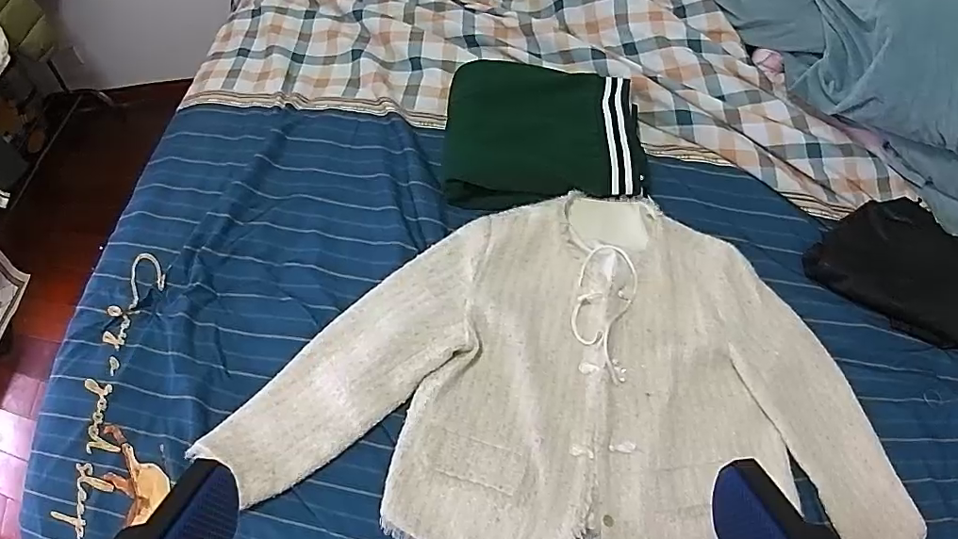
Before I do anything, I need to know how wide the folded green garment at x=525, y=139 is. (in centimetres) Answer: Somewhere near 29.6 cm.
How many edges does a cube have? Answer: A cube has 12 edges.
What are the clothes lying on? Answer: A bed with patterned bedding
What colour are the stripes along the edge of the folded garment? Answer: The stripes along its edge are white.
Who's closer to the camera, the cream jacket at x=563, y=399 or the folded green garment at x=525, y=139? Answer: It's the cream jacket.
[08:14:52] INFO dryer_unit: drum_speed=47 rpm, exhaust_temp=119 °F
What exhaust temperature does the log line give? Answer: The log line gives an exhaust temperature of 119 °F.
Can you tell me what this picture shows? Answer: A cream jacket with tie fastenings is spread out on a bed, with a folded green garment just above it and a dark cloth item off to the right.
